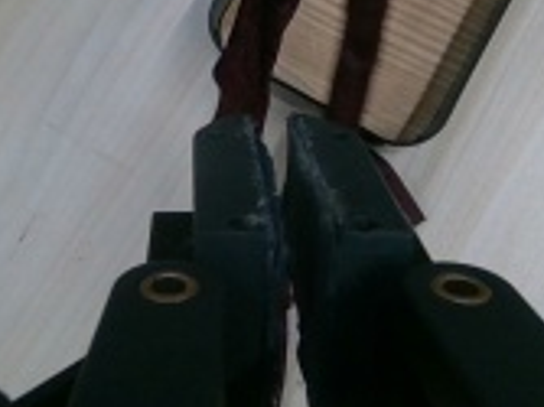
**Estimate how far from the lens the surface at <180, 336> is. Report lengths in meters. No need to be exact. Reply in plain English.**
The surface at <180, 336> appears at a camera distance of 0.07 m.

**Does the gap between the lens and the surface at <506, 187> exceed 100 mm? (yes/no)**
yes

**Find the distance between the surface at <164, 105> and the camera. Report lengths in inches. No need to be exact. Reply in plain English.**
The surface at <164, 105> appears at a camera distance of 12 in.

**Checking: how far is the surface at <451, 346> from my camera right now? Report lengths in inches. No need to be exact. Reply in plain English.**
The surface at <451, 346> has a depth from the camera of 3 in.

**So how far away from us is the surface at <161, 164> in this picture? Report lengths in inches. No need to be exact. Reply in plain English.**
Along the camera's viewing axis, the surface at <161, 164> is 12 in out.

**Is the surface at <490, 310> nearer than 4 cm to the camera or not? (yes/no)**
no

